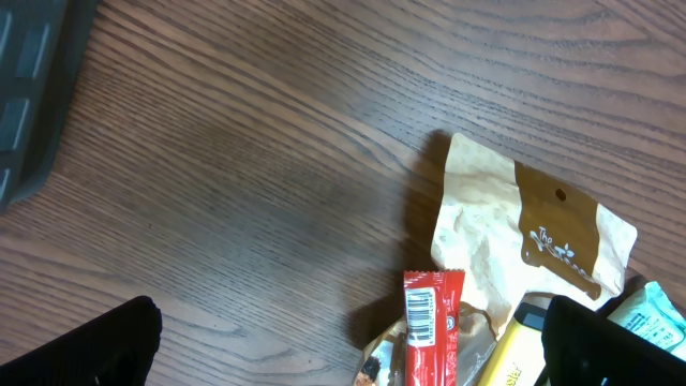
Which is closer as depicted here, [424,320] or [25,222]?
[424,320]

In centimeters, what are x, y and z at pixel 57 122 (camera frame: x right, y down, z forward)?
(-16.2, -4.0, 19.4)

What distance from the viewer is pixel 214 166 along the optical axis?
21.6 cm

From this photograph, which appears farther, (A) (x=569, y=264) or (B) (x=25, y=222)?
(B) (x=25, y=222)

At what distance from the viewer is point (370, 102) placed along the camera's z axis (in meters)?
0.209

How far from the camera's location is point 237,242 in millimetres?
227

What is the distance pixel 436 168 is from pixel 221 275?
0.516 feet

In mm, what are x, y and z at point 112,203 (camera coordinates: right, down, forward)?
(-147, 6, 219)

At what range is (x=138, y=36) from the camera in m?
0.198

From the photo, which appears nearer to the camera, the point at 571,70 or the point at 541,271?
the point at 541,271

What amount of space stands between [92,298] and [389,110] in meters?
0.233

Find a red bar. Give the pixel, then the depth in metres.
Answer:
(431, 332), 0.190 metres

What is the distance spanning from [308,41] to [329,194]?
92 mm

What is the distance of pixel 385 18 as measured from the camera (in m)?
0.199

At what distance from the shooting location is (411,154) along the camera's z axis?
8.54 inches

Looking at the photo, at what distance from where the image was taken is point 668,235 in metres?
0.234

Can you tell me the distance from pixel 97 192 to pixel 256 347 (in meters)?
0.147

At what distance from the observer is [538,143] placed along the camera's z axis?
218mm
